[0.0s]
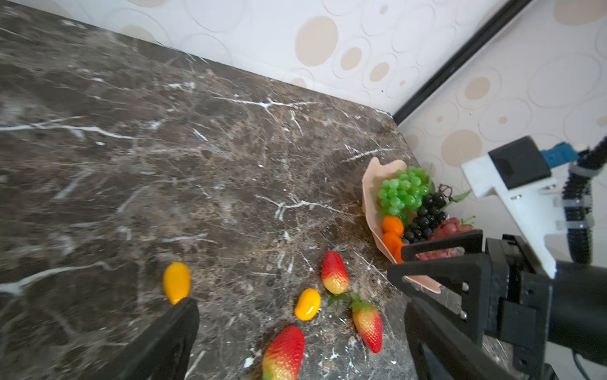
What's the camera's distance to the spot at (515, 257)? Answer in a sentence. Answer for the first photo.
The estimated depth of the spot at (515, 257) from the camera is 15.9 cm.
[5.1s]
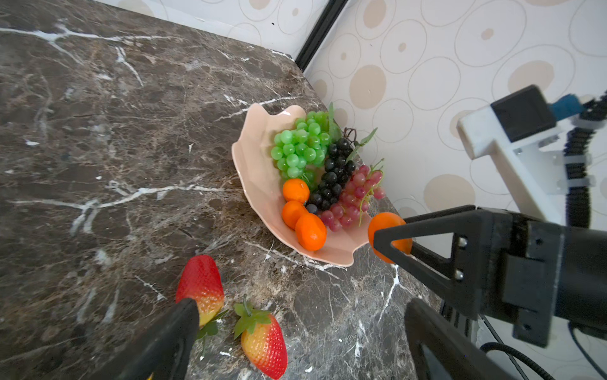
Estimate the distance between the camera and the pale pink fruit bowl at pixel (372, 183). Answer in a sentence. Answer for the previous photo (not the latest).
The photo places the pale pink fruit bowl at pixel (372, 183) at a depth of 44.6 cm.
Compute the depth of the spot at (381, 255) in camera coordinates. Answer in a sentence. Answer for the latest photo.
The camera sees the spot at (381, 255) at a depth of 19.7 cm.
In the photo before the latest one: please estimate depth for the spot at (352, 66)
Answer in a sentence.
The distance between the lens and the spot at (352, 66) is 57.4 cm.
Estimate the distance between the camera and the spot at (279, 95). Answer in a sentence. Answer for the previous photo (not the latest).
Judging by eye, the spot at (279, 95) is 49.1 cm from the camera.
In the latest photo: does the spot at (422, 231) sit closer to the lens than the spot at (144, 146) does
yes
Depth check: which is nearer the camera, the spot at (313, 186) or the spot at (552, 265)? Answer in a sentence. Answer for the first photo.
Of the spot at (313, 186) and the spot at (552, 265), the camera is closer to the spot at (552, 265).
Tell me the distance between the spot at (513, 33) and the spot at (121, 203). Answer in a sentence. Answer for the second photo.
The actual distance between the spot at (513, 33) and the spot at (121, 203) is close to 66.8 cm.
